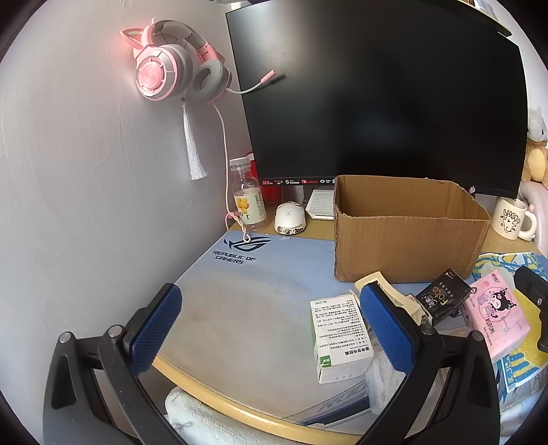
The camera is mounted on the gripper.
**On the horizontal interval spanning the centers of the dark monitor and the pink headset, which end, left or right, is the dark monitor at?
A) right B) left**
A) right

**Trimming a strip off just one side edge, which side, right or left, would you crop to cut out the pink headset but keep the black packet @ (442, 296)?
A) left B) right**
A) left

**The arm sets a ruler down so it separates the white mouse from the black packet @ (442, 296). Which side of the ruler is the white mouse on in the image, left or right?
A) left B) right**
A) left

**To protect a centred gripper from the open cardboard box @ (408, 229), on which side should a bumper pad go, left or right?
A) left B) right**
B) right

**If the white mouse and the dark monitor traded places, would the dark monitor end up to the left or right of the white mouse?
A) left B) right**
A) left

**If the open cardboard box @ (408, 229) were slid sideways to the nearer side edge of the photo, which edge would it reach, right or left?
A) right B) left**
A) right

